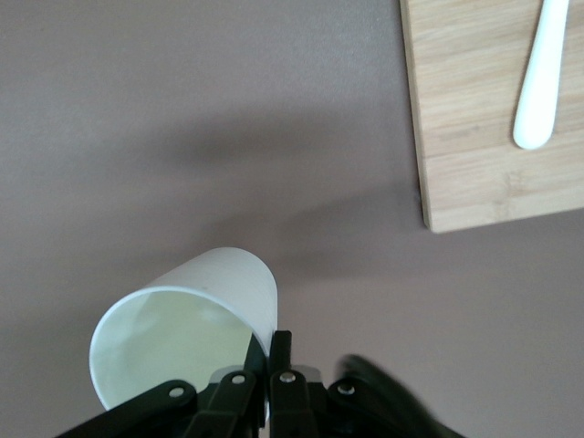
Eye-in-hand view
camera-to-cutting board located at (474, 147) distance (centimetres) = 22.6
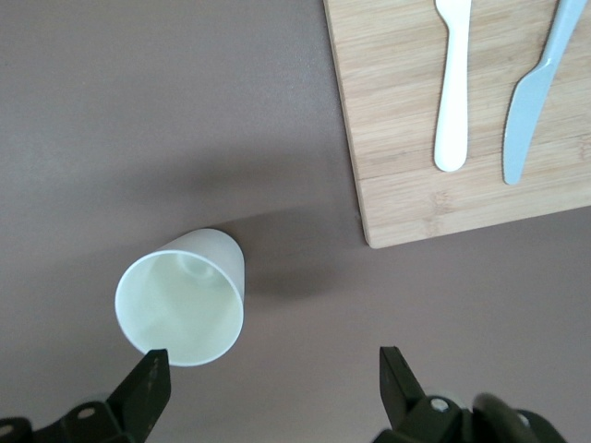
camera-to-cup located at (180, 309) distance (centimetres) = 25.7
